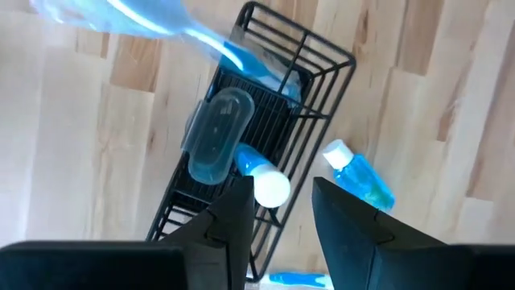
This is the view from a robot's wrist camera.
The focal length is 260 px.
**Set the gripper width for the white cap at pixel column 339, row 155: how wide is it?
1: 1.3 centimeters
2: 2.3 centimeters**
2: 2.3 centimeters

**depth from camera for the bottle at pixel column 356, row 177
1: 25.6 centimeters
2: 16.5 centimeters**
1: 25.6 centimeters

